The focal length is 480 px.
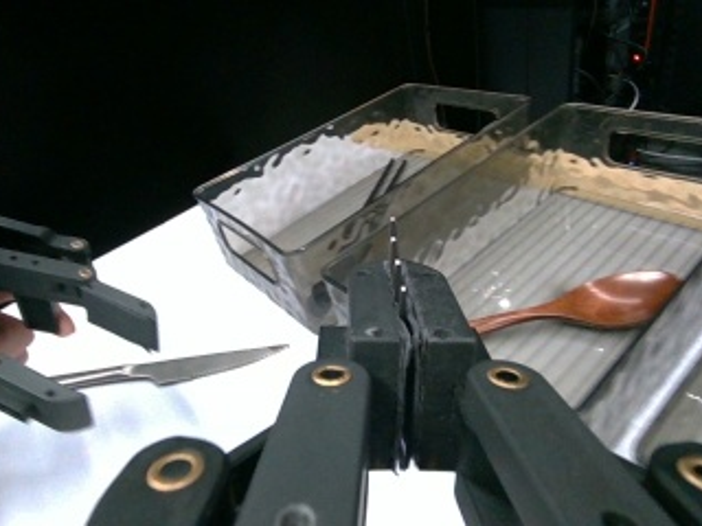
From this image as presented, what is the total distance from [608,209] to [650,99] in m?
1.53

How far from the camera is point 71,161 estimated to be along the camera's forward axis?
97.3cm

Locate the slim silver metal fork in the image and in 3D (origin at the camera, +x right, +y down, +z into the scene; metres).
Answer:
[170, 367], at (-0.132, 0.076, 0.346)

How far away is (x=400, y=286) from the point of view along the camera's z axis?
0.10 m

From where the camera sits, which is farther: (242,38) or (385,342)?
(242,38)

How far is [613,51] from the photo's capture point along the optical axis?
4.922 ft

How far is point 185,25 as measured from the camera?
1.02 metres

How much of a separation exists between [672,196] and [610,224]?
4.4 centimetres

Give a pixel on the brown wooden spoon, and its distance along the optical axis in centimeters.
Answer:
(593, 303), 28.6 centimeters

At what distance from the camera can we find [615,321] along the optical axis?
0.912ft

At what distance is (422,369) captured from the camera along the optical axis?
7.5cm

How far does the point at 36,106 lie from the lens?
0.91m

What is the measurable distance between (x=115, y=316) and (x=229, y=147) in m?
1.03

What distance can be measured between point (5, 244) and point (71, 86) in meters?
0.87

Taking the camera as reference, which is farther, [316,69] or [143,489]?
[316,69]

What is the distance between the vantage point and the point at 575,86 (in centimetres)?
130.3

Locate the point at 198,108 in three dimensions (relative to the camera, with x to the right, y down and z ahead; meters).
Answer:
(-0.354, -0.359, 1.100)

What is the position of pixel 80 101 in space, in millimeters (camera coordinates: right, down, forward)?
(-547, -325, 948)

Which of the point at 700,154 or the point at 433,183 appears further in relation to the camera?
the point at 700,154
